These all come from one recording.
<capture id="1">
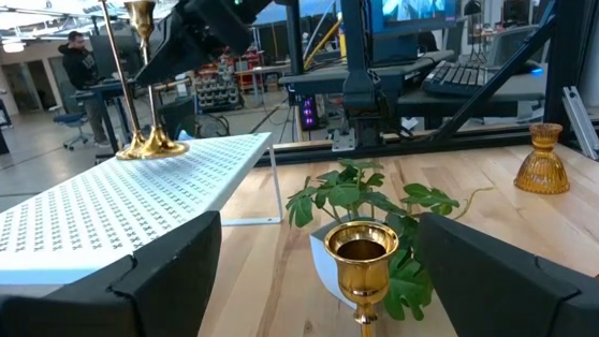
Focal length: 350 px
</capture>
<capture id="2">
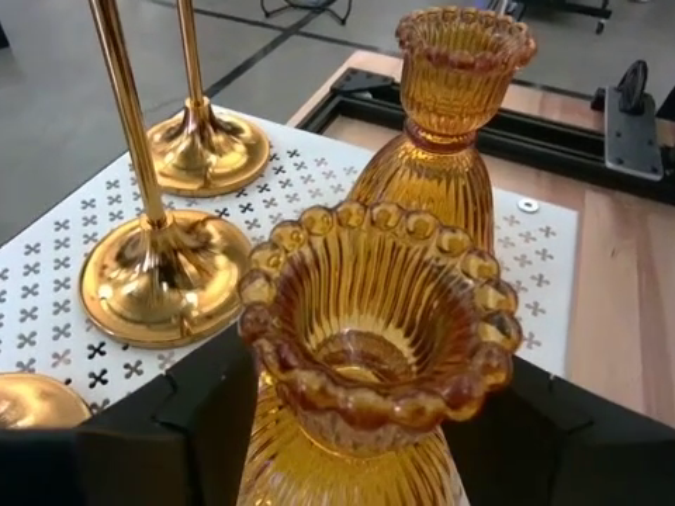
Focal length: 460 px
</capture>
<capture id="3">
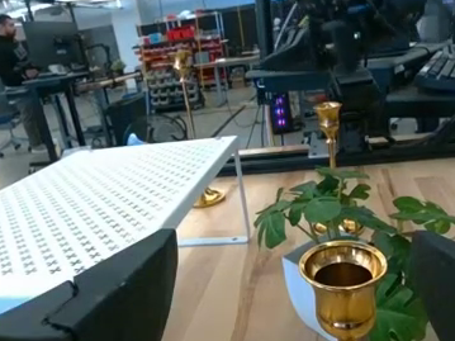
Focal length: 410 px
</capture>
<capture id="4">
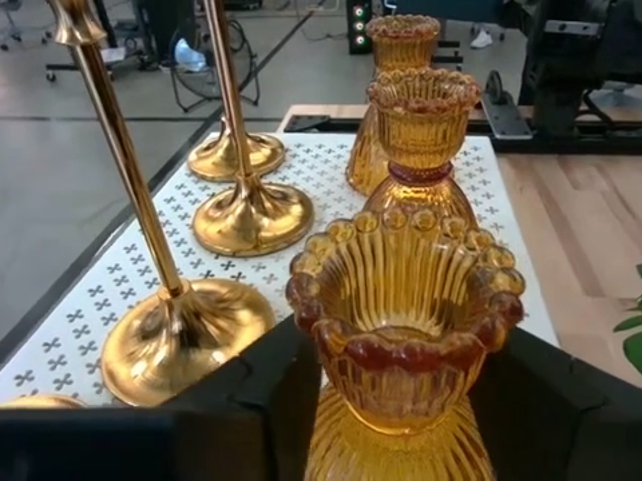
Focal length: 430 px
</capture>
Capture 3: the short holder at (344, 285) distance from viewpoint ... 16.0 cm
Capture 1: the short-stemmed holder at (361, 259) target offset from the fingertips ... 2.3 cm right, 4.2 cm down, 4.2 cm forward
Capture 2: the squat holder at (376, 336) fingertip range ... 2.0 cm
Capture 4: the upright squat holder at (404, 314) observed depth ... 10.4 cm
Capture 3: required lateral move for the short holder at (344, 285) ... right
